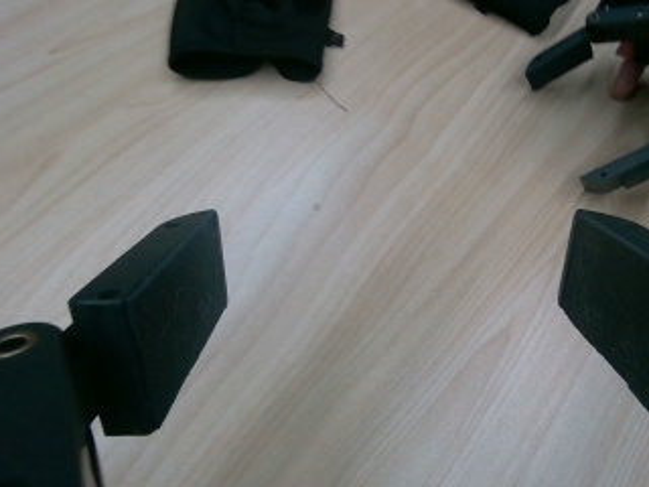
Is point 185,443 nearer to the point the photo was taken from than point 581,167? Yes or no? yes
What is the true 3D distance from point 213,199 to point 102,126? about 78 mm
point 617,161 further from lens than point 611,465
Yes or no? yes
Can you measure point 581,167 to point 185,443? about 260 mm
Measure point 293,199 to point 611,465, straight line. about 196 mm
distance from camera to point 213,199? about 233 mm
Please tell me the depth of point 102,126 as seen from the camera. about 251 mm
